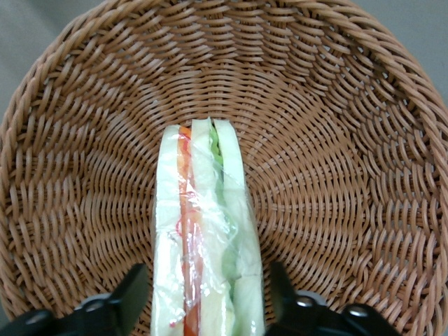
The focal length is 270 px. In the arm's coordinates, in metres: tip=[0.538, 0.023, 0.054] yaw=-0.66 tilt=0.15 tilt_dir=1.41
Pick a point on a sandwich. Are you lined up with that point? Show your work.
Sandwich: at (206, 231)
Where the gripper would land: (206, 259)
Error right in the picture: about 0.006 m
Error up in the picture: about 0.026 m
Picture right, in the arm's axes = (cos(yaw), sin(yaw)) = (cos(-0.66), sin(-0.66)) = (0.790, -0.613)
Picture up, in the arm's axes = (-sin(yaw), cos(yaw)) = (0.613, 0.790)
Move = error right * picture right + error up * picture up = 0.006 * (0.790, -0.613) + 0.026 * (0.613, 0.790) = (0.021, 0.017) m
New position = tip + move = (0.538, 0.023) + (0.021, 0.017) = (0.559, 0.040) m
Distance to move = sqrt(0.021^2 + 0.017^2) = 0.027 m
Lined up (within 0.02 m)? 0.027 >= 0.02, so no
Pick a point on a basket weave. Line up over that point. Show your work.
Basket weave: at (336, 175)
Where the gripper would land: (206, 259)
Error right in the picture: about 0.089 m
Error up in the picture: about 0.048 m
Picture right, in the arm's axes = (cos(yaw), sin(yaw)) = (cos(-0.66), sin(-0.66)) = (0.790, -0.613)
Picture up, in the arm's axes = (-sin(yaw), cos(yaw)) = (0.613, 0.790)
Move = error right * picture right + error up * picture up = 0.089 * (0.790, -0.613) + 0.048 * (0.613, 0.790) = (0.100, -0.017) m
New position = tip + move = (0.538, 0.023) + (0.100, -0.017) = (0.638, 0.006) m
Distance to move = sqrt(0.100^2 + (-0.017)^2) = 0.101 m
Already lined up (within 0.02 m)? 0.101 >= 0.02, so no
